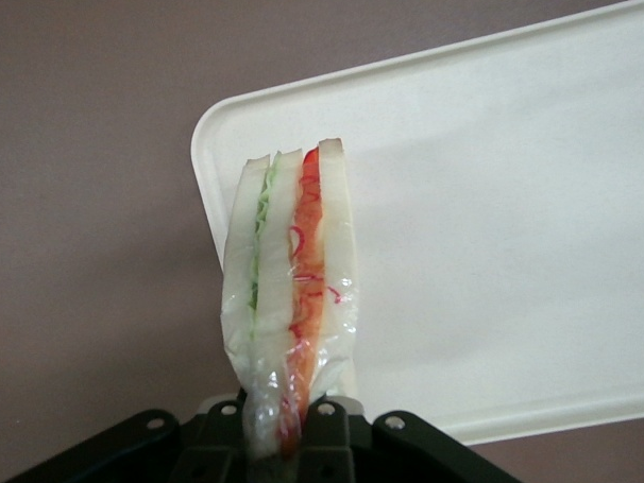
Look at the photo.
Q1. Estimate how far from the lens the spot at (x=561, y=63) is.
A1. 10 in or so.

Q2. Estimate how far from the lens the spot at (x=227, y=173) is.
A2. 11 in or so.

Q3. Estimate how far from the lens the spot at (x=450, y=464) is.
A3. 4 in or so.

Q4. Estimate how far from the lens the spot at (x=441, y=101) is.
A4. 10 in or so.

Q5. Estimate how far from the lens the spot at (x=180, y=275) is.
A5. 11 in or so.

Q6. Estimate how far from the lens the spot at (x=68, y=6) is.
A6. 10 in or so.

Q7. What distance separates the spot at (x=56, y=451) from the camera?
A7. Estimated at 13 in.

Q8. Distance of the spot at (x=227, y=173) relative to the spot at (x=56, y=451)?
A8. Around 10 in, point to point.

